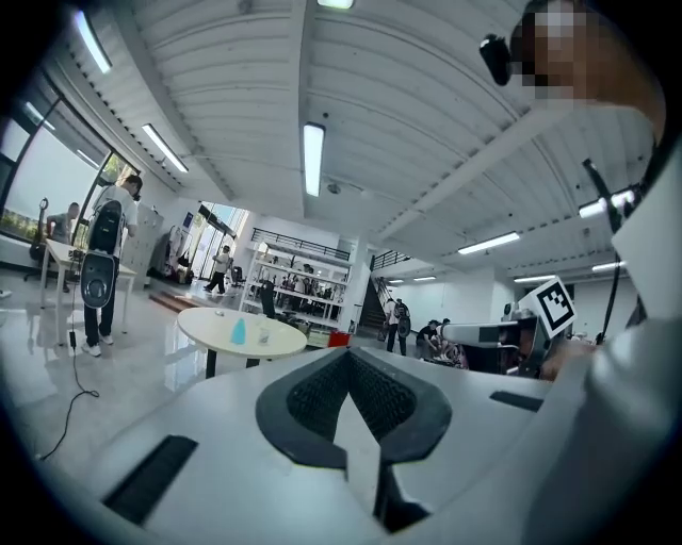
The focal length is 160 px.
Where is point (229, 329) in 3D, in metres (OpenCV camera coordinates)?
(-0.799, 0.412, 0.943)

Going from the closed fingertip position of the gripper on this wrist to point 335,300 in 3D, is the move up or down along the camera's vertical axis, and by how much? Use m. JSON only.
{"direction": "down", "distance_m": 0.554}

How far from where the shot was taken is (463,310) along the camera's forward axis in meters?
4.322

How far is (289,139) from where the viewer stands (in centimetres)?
167.3

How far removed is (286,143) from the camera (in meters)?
1.731

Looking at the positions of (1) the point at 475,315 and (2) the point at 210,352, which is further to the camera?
(1) the point at 475,315

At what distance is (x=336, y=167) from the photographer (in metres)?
2.085

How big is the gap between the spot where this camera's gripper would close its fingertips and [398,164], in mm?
2292

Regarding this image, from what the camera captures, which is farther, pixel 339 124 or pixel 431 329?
pixel 431 329

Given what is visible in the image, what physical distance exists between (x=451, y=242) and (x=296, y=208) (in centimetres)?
369.1

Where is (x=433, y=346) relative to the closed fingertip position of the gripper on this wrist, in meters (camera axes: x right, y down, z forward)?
(2.246, 1.893, 3.470)

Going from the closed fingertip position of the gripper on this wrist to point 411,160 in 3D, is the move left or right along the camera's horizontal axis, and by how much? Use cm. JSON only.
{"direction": "right", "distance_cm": 80.9}

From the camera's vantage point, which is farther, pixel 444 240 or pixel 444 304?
pixel 444 304

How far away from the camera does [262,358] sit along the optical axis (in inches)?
29.70

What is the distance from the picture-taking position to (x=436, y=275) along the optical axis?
563.5 cm

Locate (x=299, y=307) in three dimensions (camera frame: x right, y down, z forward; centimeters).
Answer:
(-108.5, 89.4, 377.2)

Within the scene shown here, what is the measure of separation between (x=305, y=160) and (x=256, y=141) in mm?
946

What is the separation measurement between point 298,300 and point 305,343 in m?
2.767

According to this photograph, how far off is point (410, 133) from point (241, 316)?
2.498 m

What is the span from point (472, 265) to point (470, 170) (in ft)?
12.803

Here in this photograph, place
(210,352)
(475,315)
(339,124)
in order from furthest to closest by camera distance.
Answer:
1. (475,315)
2. (339,124)
3. (210,352)

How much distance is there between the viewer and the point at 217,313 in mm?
1134

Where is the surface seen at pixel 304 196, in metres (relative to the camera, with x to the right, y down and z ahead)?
(-0.747, -1.373, 2.772)

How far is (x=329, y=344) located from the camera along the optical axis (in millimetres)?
2700

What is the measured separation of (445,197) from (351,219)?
2.110 meters

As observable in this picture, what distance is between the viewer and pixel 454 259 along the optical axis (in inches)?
154.76

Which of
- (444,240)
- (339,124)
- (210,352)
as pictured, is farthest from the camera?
(444,240)
